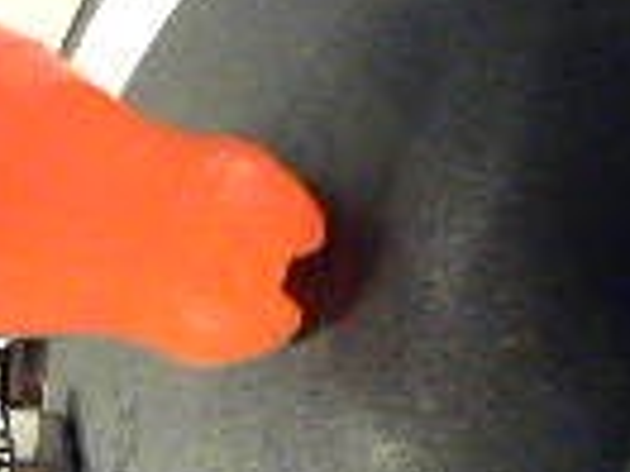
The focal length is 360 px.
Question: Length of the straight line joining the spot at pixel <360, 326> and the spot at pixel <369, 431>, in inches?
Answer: 1.2

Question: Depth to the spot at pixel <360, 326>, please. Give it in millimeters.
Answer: 105

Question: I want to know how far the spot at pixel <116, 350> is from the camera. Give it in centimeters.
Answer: 26.3

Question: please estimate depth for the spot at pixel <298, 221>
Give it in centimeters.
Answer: 10.6

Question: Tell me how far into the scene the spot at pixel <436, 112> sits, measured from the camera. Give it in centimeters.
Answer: 10.5

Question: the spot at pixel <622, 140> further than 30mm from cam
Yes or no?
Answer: Yes.

